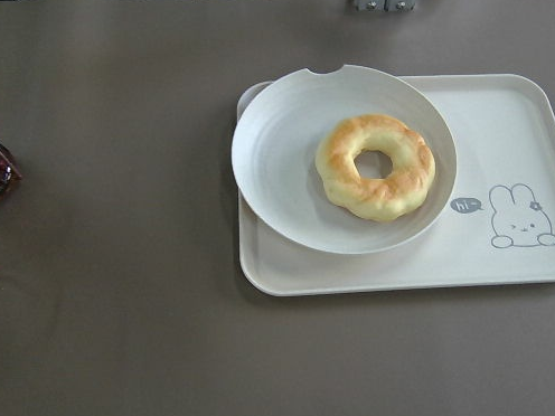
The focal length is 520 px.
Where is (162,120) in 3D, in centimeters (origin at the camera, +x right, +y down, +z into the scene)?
(-11.0, -8.5, 51.4)

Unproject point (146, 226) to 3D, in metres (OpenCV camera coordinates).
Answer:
(-0.113, 0.016, 0.458)

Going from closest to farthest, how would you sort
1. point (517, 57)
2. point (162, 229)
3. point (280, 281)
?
point (280, 281)
point (162, 229)
point (517, 57)

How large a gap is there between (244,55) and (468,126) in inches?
9.44

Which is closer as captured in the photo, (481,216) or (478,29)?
(481,216)

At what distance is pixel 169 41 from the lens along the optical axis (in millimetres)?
564

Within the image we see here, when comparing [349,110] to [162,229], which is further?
[349,110]

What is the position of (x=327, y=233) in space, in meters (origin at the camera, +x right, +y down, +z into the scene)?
(0.043, 0.022, 0.443)

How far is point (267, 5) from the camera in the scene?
58.9 cm

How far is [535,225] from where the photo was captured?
0.45 meters

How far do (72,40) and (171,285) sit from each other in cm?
30.4

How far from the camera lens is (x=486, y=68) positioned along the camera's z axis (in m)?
0.54

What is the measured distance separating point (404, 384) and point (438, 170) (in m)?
0.19

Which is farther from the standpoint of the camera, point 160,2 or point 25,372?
point 160,2

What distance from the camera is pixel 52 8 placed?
590 mm

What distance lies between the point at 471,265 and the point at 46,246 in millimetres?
360

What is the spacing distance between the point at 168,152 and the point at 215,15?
0.606ft

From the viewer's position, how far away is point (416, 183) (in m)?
0.44

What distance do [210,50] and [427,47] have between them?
23.0 cm

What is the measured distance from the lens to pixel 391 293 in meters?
0.42

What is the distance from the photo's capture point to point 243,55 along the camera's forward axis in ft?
1.82

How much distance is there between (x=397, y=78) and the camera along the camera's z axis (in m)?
0.49

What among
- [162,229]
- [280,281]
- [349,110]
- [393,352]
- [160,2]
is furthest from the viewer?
[160,2]
